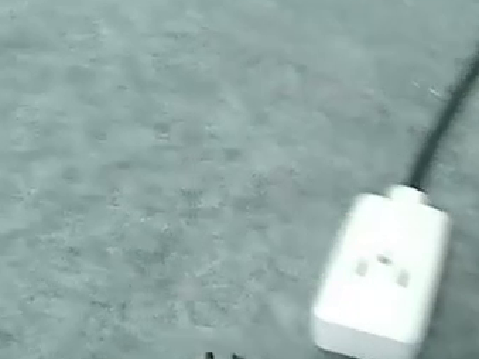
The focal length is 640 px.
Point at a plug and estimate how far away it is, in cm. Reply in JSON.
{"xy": [376, 296], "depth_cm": 17.3}
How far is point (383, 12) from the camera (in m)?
0.26
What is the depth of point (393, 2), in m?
0.26
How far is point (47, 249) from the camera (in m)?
0.22
